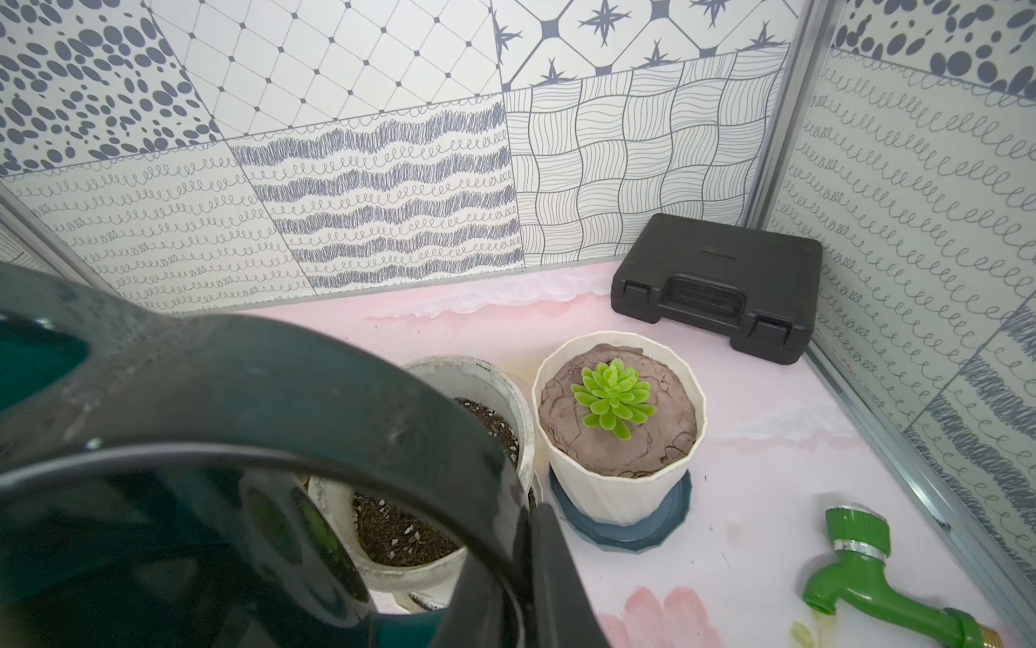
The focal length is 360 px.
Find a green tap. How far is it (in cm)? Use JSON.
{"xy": [858, 573], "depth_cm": 27.7}
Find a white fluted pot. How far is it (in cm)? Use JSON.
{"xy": [617, 493], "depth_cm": 26.3}
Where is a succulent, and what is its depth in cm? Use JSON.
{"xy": [614, 401], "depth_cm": 28.9}
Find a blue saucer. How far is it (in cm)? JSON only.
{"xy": [617, 539], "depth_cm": 32.9}
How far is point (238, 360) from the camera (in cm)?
6.1
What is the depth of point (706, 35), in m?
0.469
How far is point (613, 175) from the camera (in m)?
0.578
